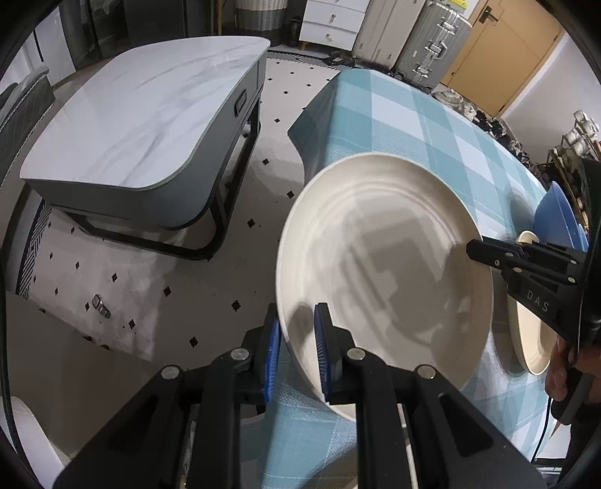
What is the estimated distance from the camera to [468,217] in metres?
0.164

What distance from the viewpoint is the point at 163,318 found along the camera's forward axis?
1.629ft

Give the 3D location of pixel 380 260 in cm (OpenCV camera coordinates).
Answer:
(5.9, 0.8, 15.8)

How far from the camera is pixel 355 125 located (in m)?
0.219

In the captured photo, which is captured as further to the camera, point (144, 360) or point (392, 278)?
point (144, 360)

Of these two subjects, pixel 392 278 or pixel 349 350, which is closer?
pixel 349 350

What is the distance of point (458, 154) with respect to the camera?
249mm

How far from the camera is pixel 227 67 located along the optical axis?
14.45 inches

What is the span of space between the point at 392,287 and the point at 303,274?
2.72 inches

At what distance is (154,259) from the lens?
1.776ft

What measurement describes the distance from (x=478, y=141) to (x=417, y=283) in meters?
0.344

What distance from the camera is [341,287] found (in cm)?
14.5

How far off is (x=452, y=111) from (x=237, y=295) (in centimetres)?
62.7

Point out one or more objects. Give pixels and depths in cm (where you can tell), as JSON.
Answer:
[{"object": "blue bowl", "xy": [556, 222]}, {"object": "big cream plate", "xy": [383, 278], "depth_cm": 15.5}]

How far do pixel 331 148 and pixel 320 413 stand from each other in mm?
215

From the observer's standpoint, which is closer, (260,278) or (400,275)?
(400,275)

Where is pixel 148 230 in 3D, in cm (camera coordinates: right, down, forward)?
(-43.4, -5.2, 56.2)

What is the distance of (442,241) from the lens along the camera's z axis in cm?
17.5
